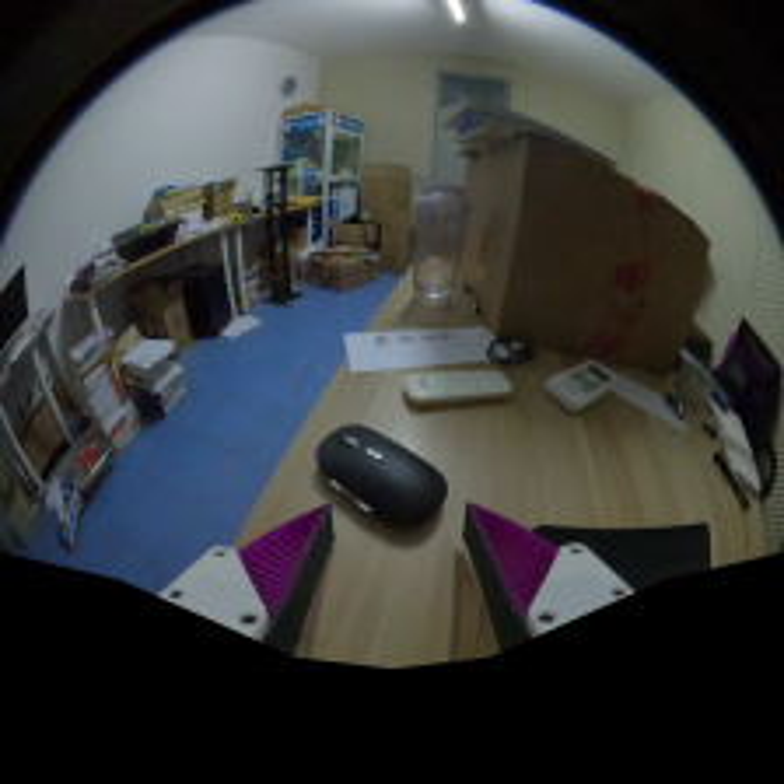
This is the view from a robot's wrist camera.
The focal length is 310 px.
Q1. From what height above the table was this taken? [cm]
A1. 20.2 cm.

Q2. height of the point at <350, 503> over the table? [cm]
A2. 0.0 cm.

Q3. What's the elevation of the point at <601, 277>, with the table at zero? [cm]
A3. 13.7 cm.

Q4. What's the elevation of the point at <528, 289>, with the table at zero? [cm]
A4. 8.9 cm.

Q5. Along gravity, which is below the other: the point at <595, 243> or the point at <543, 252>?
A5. The point at <543, 252>.

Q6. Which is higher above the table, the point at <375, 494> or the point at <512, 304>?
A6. The point at <512, 304>.

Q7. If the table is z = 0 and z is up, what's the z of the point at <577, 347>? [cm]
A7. 1.5 cm.

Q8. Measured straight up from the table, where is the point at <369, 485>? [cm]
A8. 2.3 cm.

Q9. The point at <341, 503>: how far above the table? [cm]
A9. 0.0 cm.

